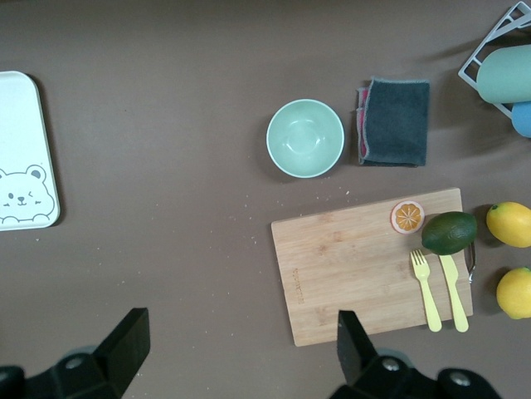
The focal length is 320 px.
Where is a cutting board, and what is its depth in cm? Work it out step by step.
Pixel: (357, 266)
Opposite edges: (364, 204), (388, 331)
Apparent span = √((388 − 364)² + (331 − 204)²) = 129 px
Physical span ≈ 23.9 cm
Depth = focal length × physical span ÷ apparent span = 320 × 23.9 ÷ 129 = 59.3 cm
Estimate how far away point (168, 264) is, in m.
0.58
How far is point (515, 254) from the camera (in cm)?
56.8
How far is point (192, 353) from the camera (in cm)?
60.8
